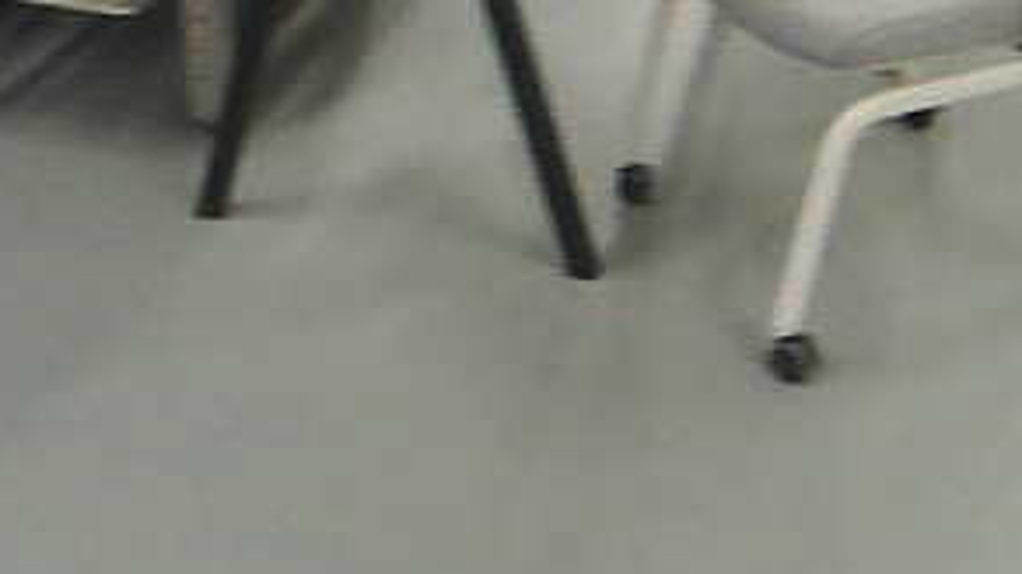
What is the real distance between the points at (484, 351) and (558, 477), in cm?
22.6
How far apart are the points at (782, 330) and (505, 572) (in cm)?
55.7
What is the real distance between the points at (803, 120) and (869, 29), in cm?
60.7
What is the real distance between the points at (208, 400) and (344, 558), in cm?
35.8
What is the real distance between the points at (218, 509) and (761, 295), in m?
0.758
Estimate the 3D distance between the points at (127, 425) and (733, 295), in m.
0.792
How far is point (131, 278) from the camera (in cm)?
232.8
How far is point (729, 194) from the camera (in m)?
2.477
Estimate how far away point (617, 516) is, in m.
1.875
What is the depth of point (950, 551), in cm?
184.8
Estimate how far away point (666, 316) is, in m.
2.235
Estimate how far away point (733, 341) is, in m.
2.182
